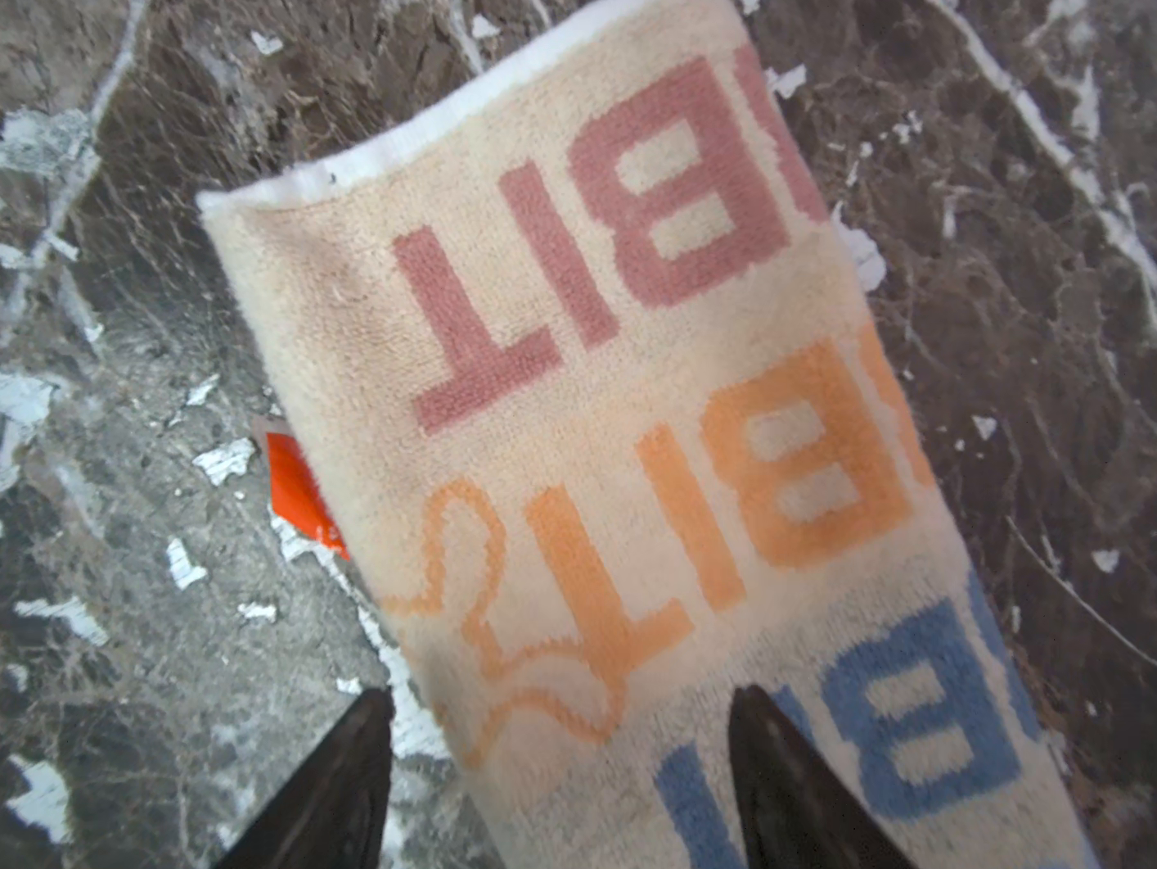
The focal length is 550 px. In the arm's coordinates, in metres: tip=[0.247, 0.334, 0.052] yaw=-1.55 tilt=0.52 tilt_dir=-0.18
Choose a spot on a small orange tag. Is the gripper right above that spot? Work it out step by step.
Small orange tag: at (297, 490)
Where the gripper would land: (542, 659)
Error right in the picture ≈ -0.052 m
Error up in the picture ≈ 0.034 m
Picture right, in the arm's axes = (cos(yaw), sin(yaw)) = (cos(-1.55), sin(-1.55)) = (0.021, -1.000)
Picture up, in the arm's axes = (-sin(yaw), cos(yaw)) = (1.000, 0.021)
Move = error right · picture right + error up · picture up = -0.052 · (0.021, -1.000) + 0.034 · (1.000, 0.021) = (0.033, 0.053) m
Goal = tip + move = (0.247, 0.334) + (0.033, 0.053) = (0.280, 0.387) m
Length of the move = √(0.033² + 0.053²) = 0.062 m
Lined up (within 0.02 m)? 0.062 ≥ 0.02, so no
